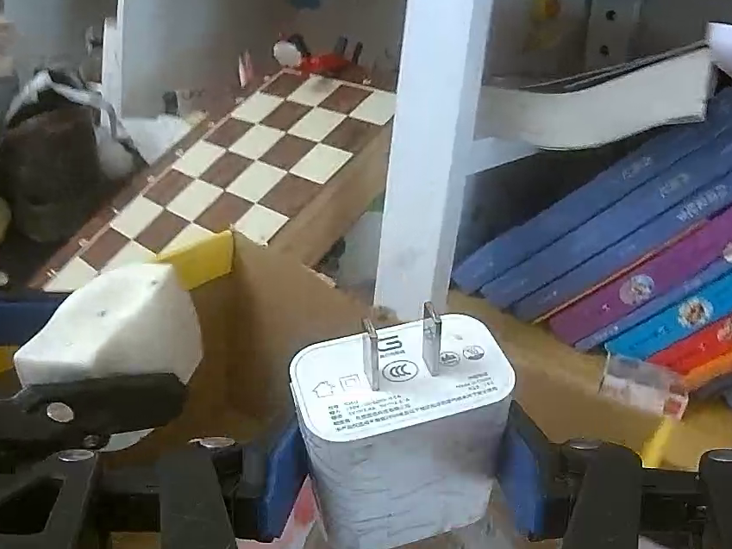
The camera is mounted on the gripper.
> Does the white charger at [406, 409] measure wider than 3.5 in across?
No.
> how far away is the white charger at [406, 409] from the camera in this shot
113 mm.
